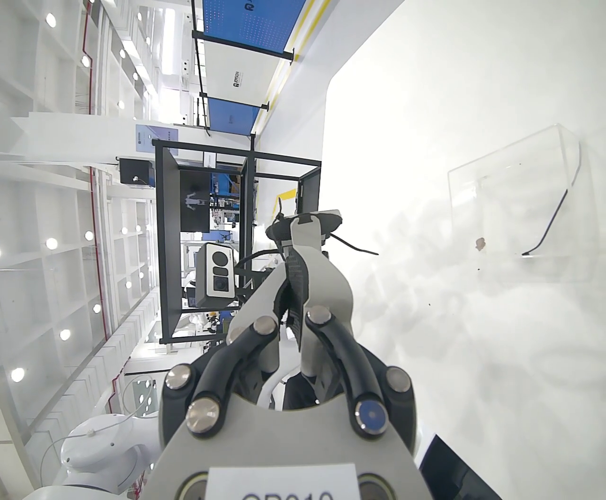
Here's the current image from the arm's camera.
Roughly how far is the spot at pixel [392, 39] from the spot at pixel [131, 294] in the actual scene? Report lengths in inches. Around 226.2 inches
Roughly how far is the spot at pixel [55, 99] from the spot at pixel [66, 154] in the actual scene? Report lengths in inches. Around 41.4 inches
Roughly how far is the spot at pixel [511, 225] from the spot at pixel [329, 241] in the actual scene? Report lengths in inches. Around 15.0 inches
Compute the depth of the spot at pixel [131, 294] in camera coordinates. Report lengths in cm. Around 466.9 centimeters
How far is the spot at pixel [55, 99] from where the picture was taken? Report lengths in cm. Around 277.8 centimeters
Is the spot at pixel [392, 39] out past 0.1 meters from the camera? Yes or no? Yes
